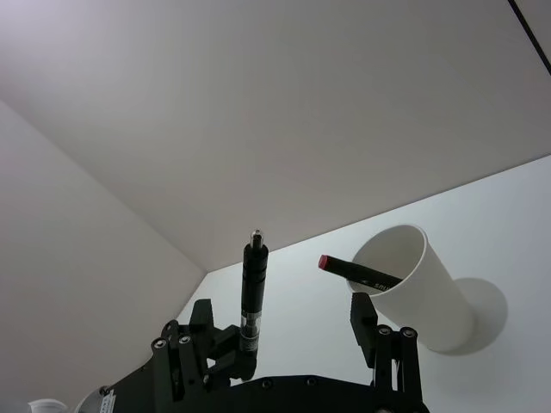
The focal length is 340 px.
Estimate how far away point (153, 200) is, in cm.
91.6
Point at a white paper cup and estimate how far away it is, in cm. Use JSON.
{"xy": [427, 303], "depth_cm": 29.8}
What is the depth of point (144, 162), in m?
0.800
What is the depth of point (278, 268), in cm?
75.2
